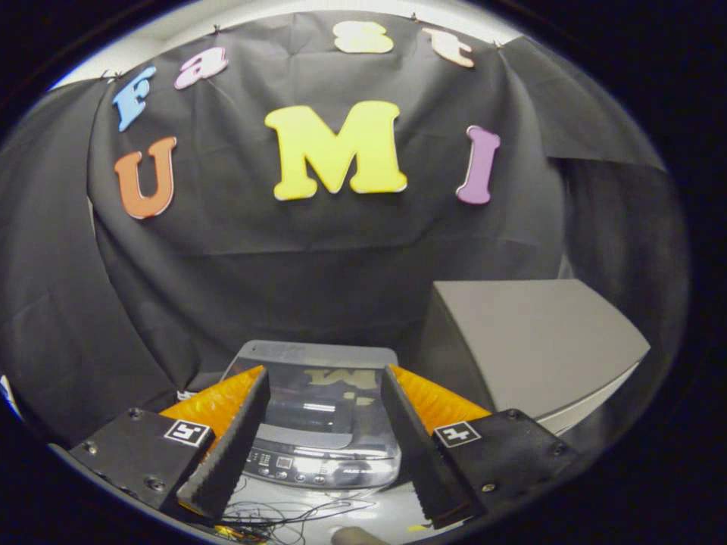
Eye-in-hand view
The point at x=448, y=367 is how far from the camera? Answer in a sentence.
From the viewpoint of this photo, the point at x=448, y=367 is 31 centimetres away.

Determine whether the point at x=426, y=160 is positioned farther from the camera than the point at x=461, y=401.
Yes.

The point at x=129, y=275 and the point at x=461, y=401: distance? Answer in a sentence.
The segment joining the point at x=129, y=275 and the point at x=461, y=401 has a length of 106 centimetres.

Depth reading at the point at x=129, y=275? Answer in a sentence.
The camera's distance to the point at x=129, y=275 comes out to 60 centimetres.

